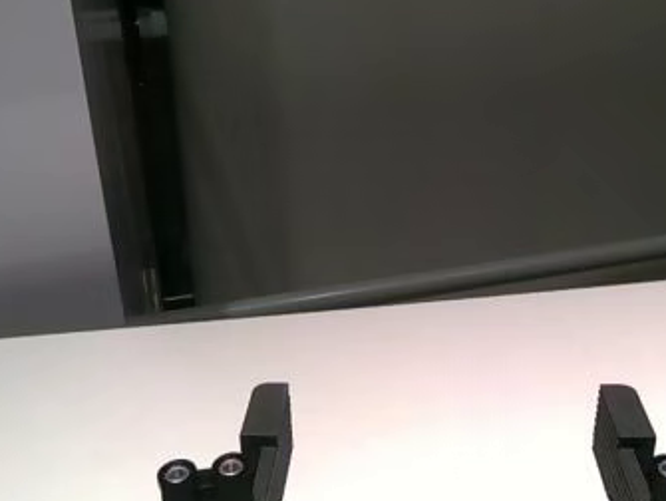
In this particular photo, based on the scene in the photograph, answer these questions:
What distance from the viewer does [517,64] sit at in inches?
34.25

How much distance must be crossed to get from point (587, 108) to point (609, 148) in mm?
64

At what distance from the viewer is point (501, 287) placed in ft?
2.675

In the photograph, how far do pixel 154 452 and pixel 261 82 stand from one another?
55.0 centimetres

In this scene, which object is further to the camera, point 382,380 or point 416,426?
point 382,380

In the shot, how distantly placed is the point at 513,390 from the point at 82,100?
0.291 meters

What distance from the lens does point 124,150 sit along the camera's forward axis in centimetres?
68.6

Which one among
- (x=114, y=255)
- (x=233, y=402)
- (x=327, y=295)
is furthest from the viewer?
(x=327, y=295)

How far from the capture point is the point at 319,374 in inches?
15.67

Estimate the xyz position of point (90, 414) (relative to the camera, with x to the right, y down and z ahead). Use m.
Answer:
(-0.112, 0.076, 0.379)

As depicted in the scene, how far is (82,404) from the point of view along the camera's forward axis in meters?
0.389

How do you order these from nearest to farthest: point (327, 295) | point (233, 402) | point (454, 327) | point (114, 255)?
point (233, 402) → point (454, 327) → point (114, 255) → point (327, 295)

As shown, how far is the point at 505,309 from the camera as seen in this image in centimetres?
44.8

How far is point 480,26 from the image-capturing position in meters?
0.845

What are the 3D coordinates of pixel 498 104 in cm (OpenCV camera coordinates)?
(19.2, -17.0, 88.4)

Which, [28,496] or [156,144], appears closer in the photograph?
[28,496]

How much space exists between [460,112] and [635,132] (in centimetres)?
23.7

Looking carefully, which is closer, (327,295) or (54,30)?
(54,30)

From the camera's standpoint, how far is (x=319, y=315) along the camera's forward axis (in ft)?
1.493

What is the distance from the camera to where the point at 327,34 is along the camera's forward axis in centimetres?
82.0

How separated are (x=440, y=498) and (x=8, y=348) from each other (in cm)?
25.6

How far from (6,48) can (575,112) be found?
0.667 meters

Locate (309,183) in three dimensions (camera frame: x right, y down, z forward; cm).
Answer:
(-2.5, -7.6, 88.2)
